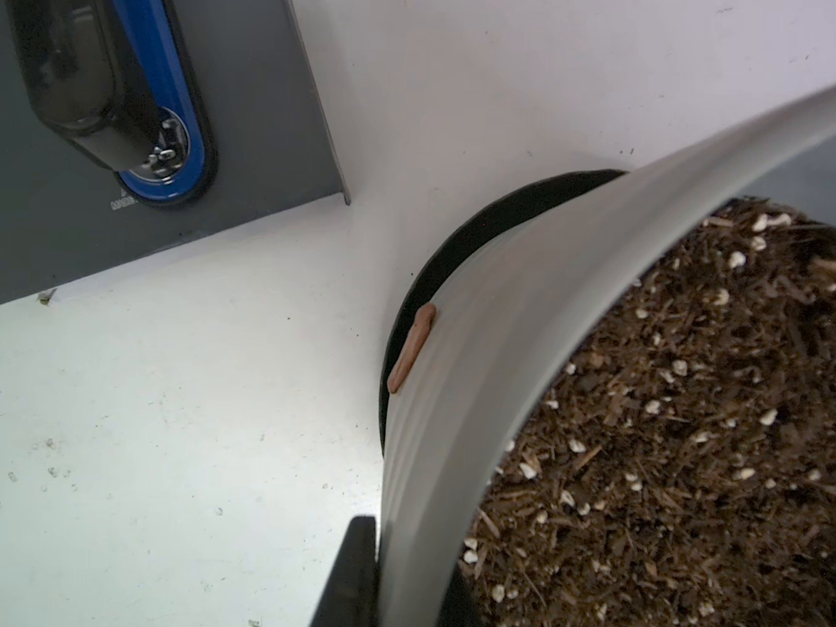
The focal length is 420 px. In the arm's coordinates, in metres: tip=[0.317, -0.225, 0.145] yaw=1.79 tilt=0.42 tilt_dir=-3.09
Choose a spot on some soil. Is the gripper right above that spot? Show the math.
Soil: pixel (714, 523)
Going straight down, the gripper lands at: (381, 384)
Offset right in the picture ≈ 0.132 m
Offset up in the picture ≈ -0.040 m
Picture right, in the arm's axes = (cos(yaw), sin(yaw)) = (cos(1.79), sin(1.79)) = (-0.217, 0.976)
Picture up, in the arm's axes = (-sin(yaw), cos(yaw)) = (-0.976, -0.217)
Move = offset right × picture right + offset up × picture up = 0.132 × (-0.217, 0.976) + (-0.040) × (-0.976, -0.217) = (0.010, 0.138) m
New position = tip + move = (0.317, -0.225) + (0.010, 0.138) = (0.327, -0.087) m
Length of the move = √(0.010² + 0.138²) = 0.138 m
Lined up (within 0.02 m)? 0.138 ≥ 0.02, so no
